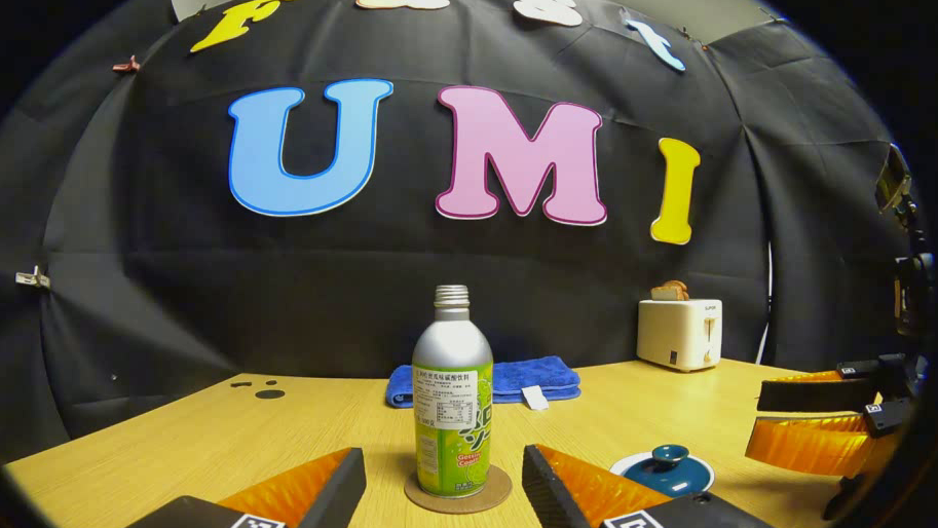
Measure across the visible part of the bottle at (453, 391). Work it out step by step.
True size ≈ 6.1 cm
Edges: (413, 391), (491, 391)
Apparent size = 491 − 413 = 78 px
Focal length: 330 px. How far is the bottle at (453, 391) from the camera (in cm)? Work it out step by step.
Depth = focal length × true size / apparent size = 330 × 6.1 / 78 = 25.8 cm
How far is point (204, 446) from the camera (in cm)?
27.7
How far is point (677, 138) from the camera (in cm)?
61.5
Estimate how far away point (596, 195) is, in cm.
59.5
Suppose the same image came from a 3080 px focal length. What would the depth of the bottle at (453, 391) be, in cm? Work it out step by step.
Depth = focal length × true size / apparent size = 3080 × 6.1 / 78 = 240.9 cm
